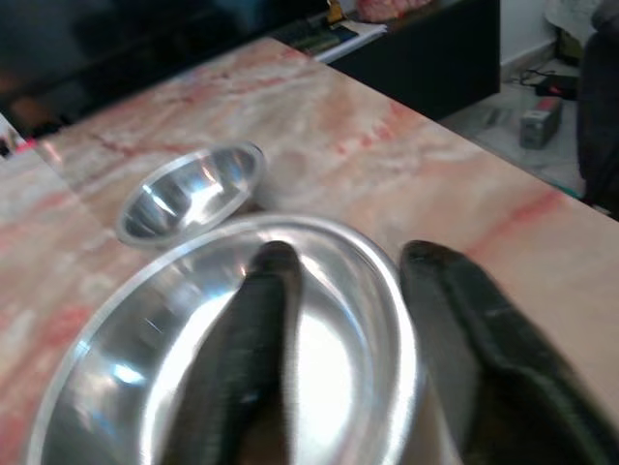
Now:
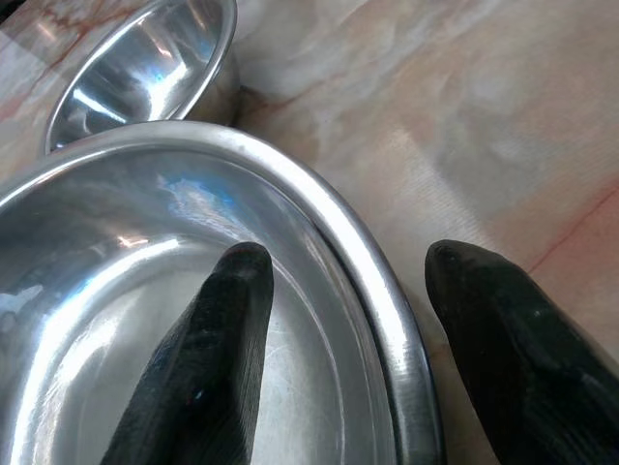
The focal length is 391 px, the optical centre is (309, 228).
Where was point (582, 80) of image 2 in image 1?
[440, 218]
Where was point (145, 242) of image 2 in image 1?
[188, 282]
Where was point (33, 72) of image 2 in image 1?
[79, 177]
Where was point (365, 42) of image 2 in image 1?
[335, 187]
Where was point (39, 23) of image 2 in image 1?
[87, 144]
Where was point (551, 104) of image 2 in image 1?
[426, 227]
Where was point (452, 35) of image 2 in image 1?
[382, 190]
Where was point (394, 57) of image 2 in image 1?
[350, 197]
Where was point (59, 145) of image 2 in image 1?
[130, 222]
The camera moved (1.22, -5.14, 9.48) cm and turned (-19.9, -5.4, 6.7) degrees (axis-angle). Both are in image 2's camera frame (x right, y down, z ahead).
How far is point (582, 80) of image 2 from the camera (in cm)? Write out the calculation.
Same point in image 1: (440, 218)
Lens distortion: small
With the camera's turn undone = (440, 218) rotated by (19.9, 5.4, -6.7) degrees = (485, 52)
Shift in x = 485 - 582 = -97 px
Pixels from centre = 485 - 309 = 176 px
Depth = (focal length · move right - pixels from centre · move ahead) / shift = (391 · 1.22 - 176 · 9.48) / (-97) = (477.02 - 1668.48) / (-97) = -1191.46 / (-97) = 12.3 cm
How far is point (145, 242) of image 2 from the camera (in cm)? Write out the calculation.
Same point in image 1: (188, 282)
Lens distortion: small
With the camera's turn undone = (188, 282) rotated by (19.9, 5.4, -6.7) degrees = (226, 157)
Shift in y = 157 - 242 = -85 px
Pixels from centre = 157 - 228 = -71 px
Depth = (focal length · move down - pixels from centre · move ahead) / shift = (391 · (-5.14) - (-71) · 9.48) / (-85) = (-2009.74 - (-673.08)) / (-85) = -1336.66 / (-85) = 15.7 cm
